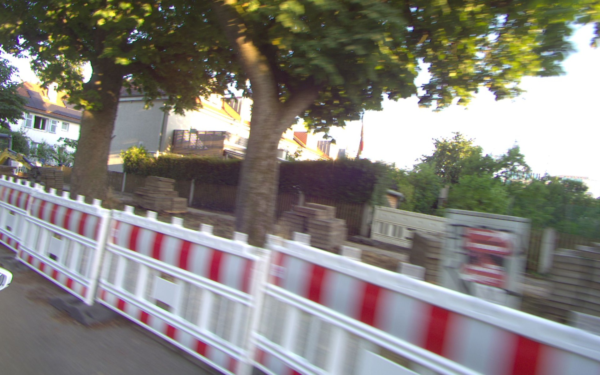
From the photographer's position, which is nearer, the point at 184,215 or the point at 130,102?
the point at 184,215

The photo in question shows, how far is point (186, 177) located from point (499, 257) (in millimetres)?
12785

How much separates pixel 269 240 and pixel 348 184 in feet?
16.4

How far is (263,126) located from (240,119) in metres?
19.5

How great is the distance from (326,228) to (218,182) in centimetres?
801

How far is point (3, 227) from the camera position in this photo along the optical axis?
17.3 ft

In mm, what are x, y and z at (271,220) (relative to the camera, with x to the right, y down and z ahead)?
(-513, 409, 5318)

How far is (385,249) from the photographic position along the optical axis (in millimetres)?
8693

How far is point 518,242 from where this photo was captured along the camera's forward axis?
3326 millimetres

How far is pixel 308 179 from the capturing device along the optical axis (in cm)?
1046

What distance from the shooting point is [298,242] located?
239 inches

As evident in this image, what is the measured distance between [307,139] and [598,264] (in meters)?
31.7

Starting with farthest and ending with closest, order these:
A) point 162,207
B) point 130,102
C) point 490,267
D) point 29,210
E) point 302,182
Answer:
1. point 130,102
2. point 302,182
3. point 162,207
4. point 29,210
5. point 490,267

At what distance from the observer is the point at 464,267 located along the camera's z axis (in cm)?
359

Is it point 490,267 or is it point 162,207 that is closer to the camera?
point 490,267

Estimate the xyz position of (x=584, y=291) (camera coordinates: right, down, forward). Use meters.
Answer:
(3.51, 1.14, 3.82)

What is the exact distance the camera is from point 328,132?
8431 millimetres

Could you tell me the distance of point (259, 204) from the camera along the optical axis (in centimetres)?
520

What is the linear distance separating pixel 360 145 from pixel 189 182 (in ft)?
25.6

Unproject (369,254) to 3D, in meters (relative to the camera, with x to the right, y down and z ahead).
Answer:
(1.42, 1.19, 6.44)

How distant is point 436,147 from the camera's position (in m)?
35.1

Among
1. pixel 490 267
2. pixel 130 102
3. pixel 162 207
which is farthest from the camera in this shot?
pixel 130 102

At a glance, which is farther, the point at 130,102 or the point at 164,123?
the point at 130,102
